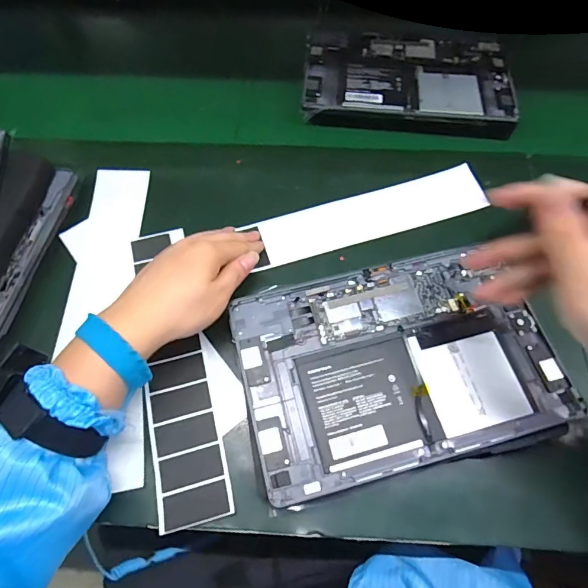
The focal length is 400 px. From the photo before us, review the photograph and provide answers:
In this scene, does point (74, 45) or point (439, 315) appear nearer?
point (439, 315)

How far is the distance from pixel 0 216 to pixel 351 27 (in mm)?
483

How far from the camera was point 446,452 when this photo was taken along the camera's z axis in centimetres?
30.2

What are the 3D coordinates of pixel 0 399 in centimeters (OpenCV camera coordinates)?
(-20.1, 7.2, 27.4)

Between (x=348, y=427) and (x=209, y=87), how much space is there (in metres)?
0.438

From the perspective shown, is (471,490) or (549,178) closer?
(549,178)

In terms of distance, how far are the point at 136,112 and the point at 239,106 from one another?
127 millimetres

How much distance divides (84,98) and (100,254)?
0.220m

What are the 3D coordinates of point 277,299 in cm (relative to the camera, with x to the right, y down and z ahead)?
(-1.4, 0.4, 35.3)

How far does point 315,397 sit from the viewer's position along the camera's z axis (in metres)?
0.319

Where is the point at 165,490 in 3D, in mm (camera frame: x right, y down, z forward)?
(-100, 154, 314)

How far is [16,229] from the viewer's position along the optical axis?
0.381m

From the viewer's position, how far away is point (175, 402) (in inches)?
13.48

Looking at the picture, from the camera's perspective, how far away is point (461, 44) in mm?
524

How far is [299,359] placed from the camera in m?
0.332

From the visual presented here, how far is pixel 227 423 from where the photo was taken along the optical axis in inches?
13.17

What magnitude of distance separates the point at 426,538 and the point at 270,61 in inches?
29.03

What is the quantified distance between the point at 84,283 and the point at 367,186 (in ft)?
1.029

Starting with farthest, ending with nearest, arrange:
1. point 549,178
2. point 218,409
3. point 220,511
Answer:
point 218,409, point 220,511, point 549,178

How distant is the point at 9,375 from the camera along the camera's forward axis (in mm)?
278

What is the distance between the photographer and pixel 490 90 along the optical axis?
48.5cm

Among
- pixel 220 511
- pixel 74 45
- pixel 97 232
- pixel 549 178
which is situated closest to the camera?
pixel 549 178
